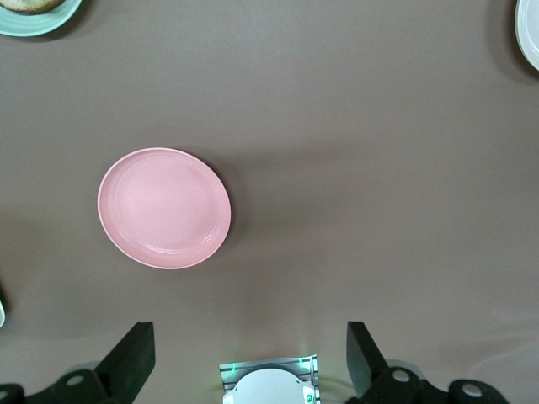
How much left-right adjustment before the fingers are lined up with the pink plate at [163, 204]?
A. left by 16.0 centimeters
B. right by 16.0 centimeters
A
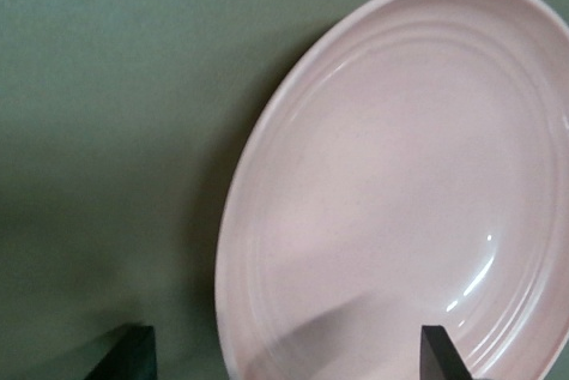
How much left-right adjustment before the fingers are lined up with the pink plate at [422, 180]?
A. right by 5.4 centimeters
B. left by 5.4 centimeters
A
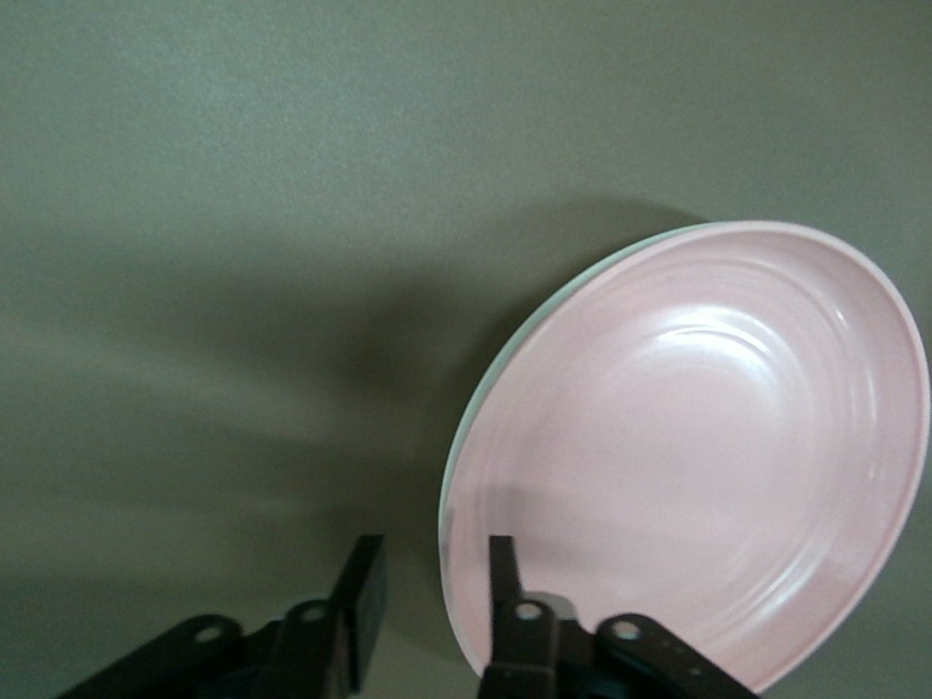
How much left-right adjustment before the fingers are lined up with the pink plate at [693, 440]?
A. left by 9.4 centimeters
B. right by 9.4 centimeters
B
